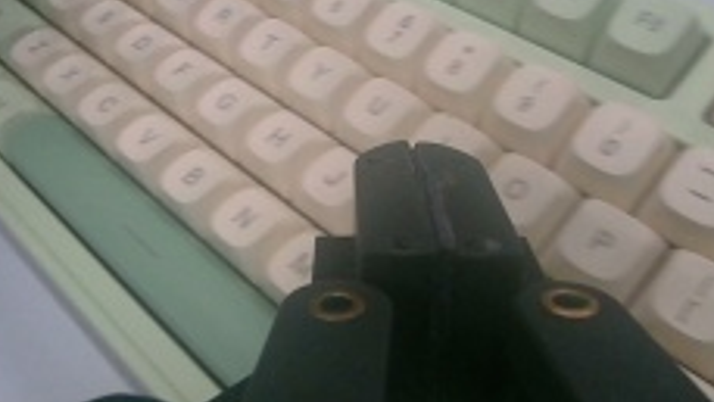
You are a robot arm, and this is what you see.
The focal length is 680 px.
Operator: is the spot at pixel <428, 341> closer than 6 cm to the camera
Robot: No.
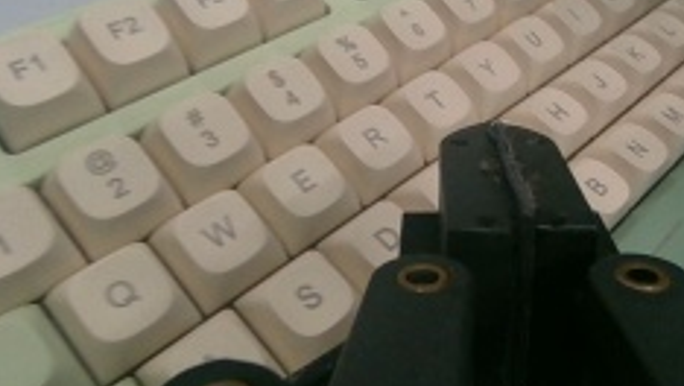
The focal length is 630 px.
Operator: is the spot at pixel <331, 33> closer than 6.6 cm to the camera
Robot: No.
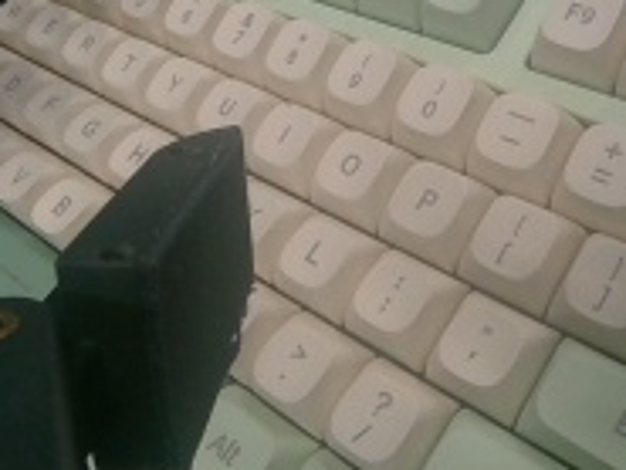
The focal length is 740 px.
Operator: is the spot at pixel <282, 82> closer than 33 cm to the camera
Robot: Yes.
